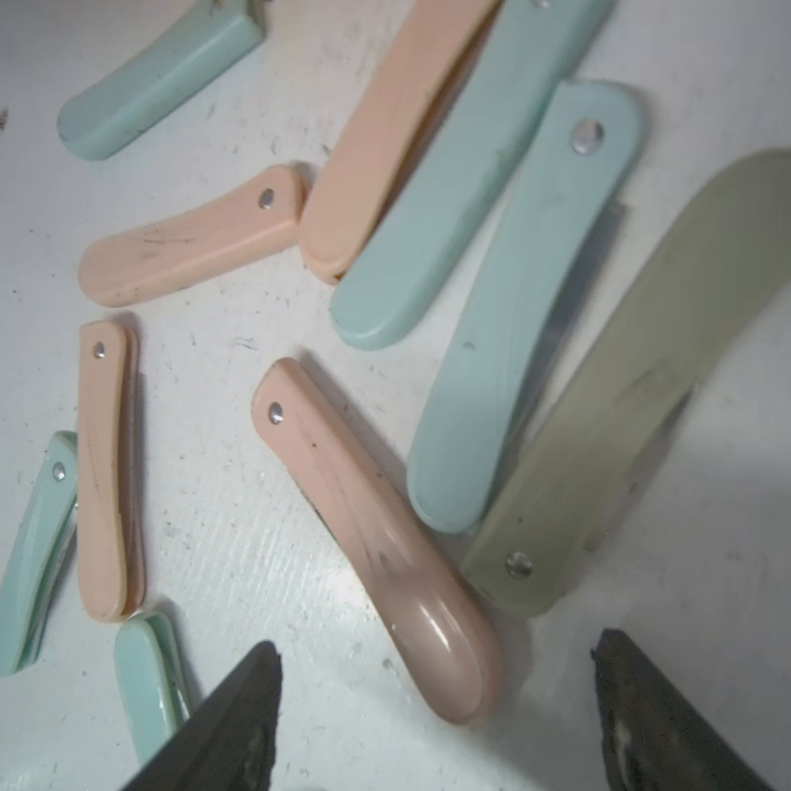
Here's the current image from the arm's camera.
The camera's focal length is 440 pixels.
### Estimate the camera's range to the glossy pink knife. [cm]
10.6 cm.

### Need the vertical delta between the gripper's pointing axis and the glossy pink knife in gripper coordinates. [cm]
Up: 1.2 cm.

